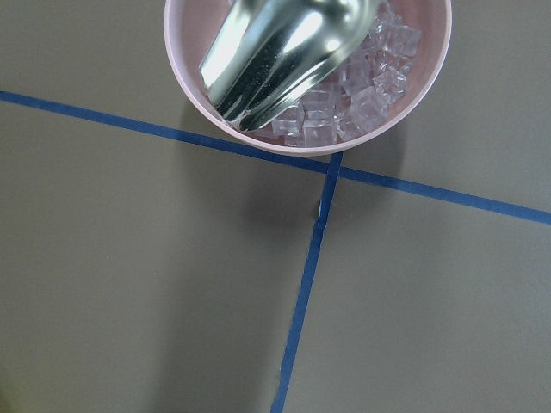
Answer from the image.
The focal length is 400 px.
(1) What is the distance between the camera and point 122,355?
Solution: The depth is 34.9 cm.
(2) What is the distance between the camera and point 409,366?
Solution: The depth is 33.6 cm.
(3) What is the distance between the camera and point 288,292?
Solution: The depth is 34.9 cm.
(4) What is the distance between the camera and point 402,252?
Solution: The depth is 34.9 cm.
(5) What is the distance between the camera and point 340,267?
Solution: The depth is 35.0 cm.
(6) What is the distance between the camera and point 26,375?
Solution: The depth is 35.1 cm.
